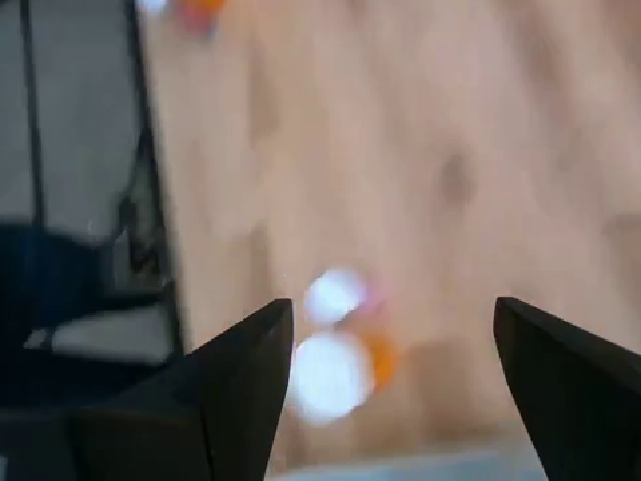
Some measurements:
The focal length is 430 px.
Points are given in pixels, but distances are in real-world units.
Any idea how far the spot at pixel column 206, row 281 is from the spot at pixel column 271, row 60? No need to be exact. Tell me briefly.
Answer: I'd say 0.19m.
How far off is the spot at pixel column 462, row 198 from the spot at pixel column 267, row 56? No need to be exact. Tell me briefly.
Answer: It comes to 0.21m.
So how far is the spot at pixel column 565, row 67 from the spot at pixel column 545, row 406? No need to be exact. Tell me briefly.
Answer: Straight line: 0.25m.
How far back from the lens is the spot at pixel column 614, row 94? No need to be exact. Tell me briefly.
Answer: Approximately 0.24m.
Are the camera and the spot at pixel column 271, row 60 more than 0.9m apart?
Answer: no
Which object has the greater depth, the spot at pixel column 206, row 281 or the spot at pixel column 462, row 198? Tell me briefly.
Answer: I think the spot at pixel column 206, row 281.
